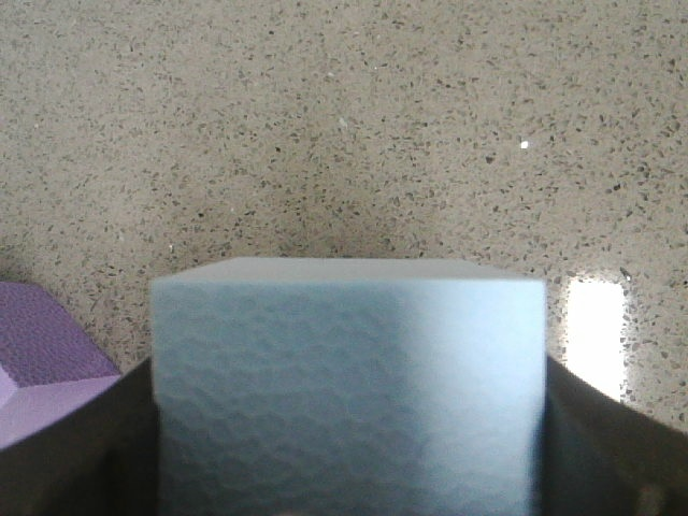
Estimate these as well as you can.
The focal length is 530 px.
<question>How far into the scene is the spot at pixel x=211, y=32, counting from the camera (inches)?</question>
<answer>Estimated at 10.2 inches.</answer>
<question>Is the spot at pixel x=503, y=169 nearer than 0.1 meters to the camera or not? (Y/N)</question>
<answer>N</answer>
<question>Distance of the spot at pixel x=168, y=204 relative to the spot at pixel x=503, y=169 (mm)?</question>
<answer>Close to 151 millimeters.</answer>
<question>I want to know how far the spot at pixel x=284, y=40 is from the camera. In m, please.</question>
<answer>It's 0.251 meters away.</answer>
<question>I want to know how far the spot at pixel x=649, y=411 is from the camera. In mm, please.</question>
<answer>It's about 196 millimeters away.</answer>
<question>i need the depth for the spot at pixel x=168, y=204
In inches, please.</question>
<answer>Roughly 9.6 inches from the viewpoint.</answer>
